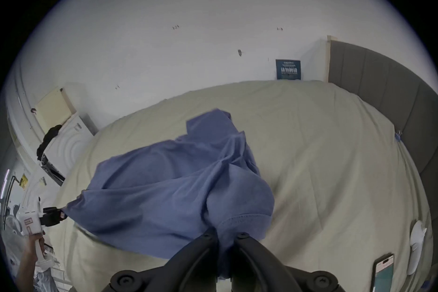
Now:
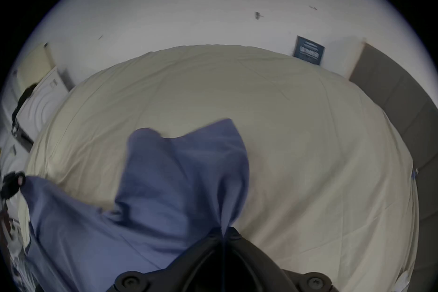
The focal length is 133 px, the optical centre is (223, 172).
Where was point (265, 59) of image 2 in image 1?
[251, 93]
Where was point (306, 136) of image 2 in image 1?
[276, 141]
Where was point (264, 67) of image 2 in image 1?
[251, 102]
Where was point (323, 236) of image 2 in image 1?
[293, 189]
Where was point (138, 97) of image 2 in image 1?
[174, 138]
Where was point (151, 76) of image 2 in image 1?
[177, 123]
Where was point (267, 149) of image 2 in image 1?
[253, 153]
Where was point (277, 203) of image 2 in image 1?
[260, 176]
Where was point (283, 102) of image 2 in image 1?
[262, 125]
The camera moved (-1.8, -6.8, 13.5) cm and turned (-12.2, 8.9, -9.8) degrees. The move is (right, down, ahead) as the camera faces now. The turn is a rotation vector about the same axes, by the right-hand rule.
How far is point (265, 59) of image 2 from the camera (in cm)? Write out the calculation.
In image 1: (251, 93)
Lens distortion: too large to triangulate
Depth by eye ≈ 30.9 cm
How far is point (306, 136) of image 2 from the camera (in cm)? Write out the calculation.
In image 1: (276, 141)
Lens distortion: too large to triangulate
Depth by eye ≈ 15.8 cm
